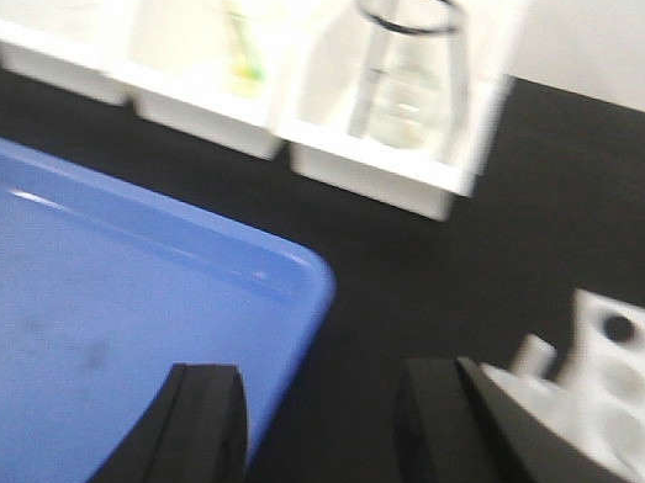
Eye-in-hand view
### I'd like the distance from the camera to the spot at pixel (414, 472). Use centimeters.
10.1 cm

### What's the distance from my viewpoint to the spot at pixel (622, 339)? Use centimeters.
31.9 cm

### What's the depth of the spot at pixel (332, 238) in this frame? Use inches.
19.2 in

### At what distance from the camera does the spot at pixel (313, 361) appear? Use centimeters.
40.7 cm

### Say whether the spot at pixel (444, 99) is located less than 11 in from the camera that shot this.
no

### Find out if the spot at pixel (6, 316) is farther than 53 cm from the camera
no

